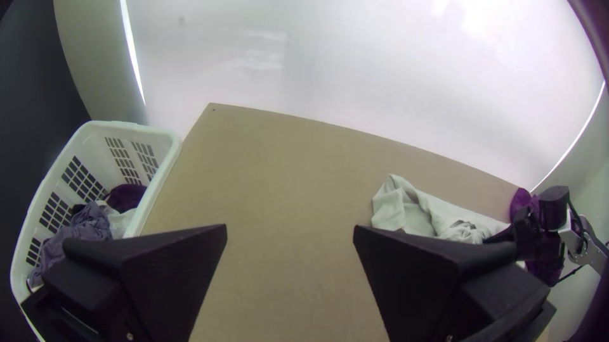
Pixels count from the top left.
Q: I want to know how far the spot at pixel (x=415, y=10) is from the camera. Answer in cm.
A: Looks like 31.2 cm.
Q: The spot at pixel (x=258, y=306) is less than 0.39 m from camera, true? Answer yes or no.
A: yes
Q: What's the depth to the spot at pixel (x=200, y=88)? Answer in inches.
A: Estimated at 23.1 in.
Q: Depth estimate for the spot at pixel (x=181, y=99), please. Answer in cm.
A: Somewhere near 63.3 cm.
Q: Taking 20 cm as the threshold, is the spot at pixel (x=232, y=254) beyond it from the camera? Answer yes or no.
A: yes
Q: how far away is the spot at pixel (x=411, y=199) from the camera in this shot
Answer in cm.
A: 38.2 cm, roughly.
